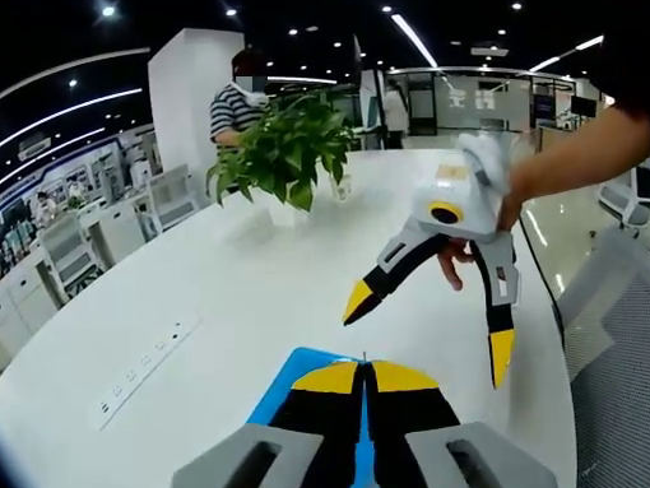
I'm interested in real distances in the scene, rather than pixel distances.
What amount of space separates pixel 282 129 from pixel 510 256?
0.600 metres

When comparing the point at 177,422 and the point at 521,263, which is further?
the point at 521,263

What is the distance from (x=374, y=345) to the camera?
33.8 centimetres

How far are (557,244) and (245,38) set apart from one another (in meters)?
4.768

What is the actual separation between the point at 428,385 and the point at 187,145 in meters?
3.394

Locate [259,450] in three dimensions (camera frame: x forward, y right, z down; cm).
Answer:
(5.0, -1.8, 5.0)

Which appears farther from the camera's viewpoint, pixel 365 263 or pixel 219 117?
pixel 219 117

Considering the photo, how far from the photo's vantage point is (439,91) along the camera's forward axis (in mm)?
4904

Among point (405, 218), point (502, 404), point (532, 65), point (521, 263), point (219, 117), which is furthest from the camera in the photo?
point (532, 65)

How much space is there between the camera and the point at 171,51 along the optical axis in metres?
2.269

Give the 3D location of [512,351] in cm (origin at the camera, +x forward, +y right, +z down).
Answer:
(26.3, 23.5, 14.1)

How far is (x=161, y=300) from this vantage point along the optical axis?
52.0cm

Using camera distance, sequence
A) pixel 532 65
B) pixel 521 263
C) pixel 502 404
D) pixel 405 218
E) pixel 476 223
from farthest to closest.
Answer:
pixel 532 65 → pixel 405 218 → pixel 521 263 → pixel 502 404 → pixel 476 223

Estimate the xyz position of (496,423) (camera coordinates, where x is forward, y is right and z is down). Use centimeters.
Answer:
(19.1, 17.0, 19.2)

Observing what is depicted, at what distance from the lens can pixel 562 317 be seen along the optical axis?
28.1cm

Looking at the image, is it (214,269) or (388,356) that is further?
(214,269)

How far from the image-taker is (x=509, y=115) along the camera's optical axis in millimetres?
4451

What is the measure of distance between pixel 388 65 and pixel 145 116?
5.147m

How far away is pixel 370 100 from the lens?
1.738 m

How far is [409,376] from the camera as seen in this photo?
8.9cm

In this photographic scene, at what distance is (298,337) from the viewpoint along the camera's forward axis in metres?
0.378

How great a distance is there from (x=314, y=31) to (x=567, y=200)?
14.730ft

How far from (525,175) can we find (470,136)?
9.6cm
